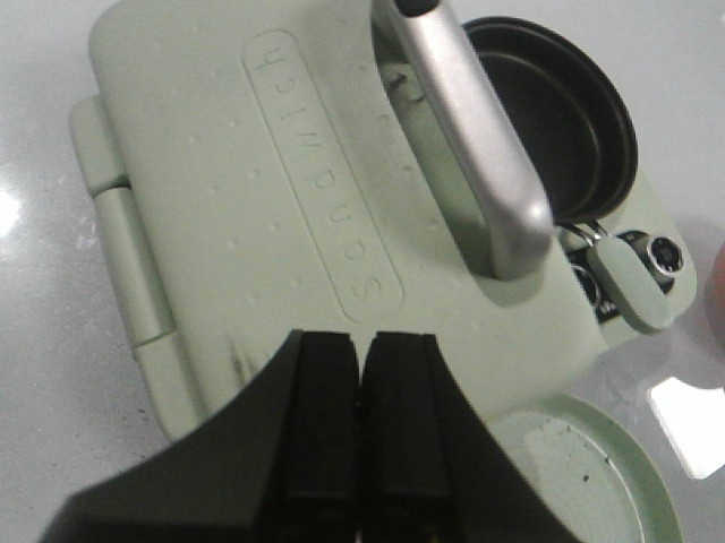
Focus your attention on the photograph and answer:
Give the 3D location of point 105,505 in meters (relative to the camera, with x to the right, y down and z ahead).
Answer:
(-0.029, 0.029, 0.063)

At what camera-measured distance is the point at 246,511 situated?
0.062 metres

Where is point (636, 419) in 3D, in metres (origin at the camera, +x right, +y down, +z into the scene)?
(0.199, 0.126, 0.409)

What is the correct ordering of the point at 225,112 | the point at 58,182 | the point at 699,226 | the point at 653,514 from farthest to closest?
the point at 699,226 → the point at 653,514 → the point at 58,182 → the point at 225,112

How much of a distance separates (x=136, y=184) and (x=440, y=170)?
141mm

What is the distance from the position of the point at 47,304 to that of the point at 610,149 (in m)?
0.382

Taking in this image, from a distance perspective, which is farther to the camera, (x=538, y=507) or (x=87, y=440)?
(x=87, y=440)

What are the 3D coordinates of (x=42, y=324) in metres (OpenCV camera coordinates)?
(-0.176, 0.043, 0.307)

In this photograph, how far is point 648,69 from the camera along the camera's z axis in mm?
581

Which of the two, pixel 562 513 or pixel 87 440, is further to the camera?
pixel 562 513

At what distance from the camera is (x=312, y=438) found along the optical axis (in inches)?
3.22

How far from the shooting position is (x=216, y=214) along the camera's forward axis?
0.813 ft

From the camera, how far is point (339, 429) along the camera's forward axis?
84 mm

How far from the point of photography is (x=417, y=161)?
26.1cm

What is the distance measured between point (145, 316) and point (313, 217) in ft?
0.281

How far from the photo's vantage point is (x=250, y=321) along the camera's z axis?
236mm

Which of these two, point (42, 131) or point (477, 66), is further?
point (42, 131)

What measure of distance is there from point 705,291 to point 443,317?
0.343 m

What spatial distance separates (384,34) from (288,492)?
23.4 cm

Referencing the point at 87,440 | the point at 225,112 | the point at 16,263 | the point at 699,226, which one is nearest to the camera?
the point at 225,112

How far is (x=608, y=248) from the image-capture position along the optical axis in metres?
0.337

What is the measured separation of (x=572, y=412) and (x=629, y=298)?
10.5 cm

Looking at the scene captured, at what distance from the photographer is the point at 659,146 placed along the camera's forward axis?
540 millimetres
